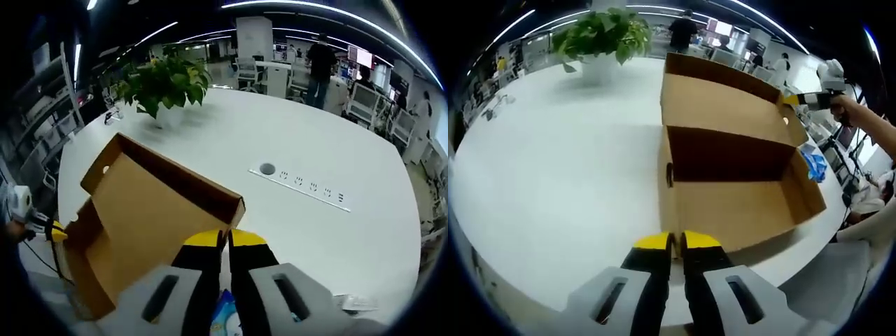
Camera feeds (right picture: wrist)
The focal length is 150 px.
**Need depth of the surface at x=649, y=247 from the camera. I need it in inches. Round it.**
The camera is 3 inches from the surface at x=649, y=247.

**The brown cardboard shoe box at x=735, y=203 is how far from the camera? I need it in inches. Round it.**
Somewhere near 9 inches.

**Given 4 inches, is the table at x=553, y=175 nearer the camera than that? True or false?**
False.

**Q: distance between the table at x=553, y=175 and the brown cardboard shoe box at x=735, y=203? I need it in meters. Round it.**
It's about 0.31 meters.

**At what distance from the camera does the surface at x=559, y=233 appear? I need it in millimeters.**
Close to 142 millimeters.

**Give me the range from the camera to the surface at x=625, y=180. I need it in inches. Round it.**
Around 9 inches.

